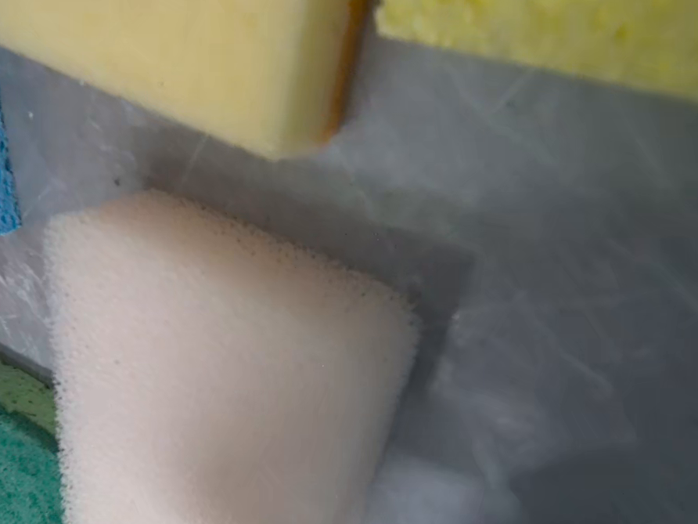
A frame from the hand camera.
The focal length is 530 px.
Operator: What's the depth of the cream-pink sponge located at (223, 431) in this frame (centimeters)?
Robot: 9.3 cm, roughly.
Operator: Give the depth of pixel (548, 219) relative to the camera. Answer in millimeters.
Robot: I'd say 85 mm.
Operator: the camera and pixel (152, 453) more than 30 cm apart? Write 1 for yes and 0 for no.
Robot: 0
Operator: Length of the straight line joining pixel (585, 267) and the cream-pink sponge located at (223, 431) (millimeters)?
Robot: It's about 65 mm.
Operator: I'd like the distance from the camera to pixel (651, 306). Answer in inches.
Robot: Looks like 3.2 in.
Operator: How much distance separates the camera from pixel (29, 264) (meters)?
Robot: Somewhere near 0.145 m.
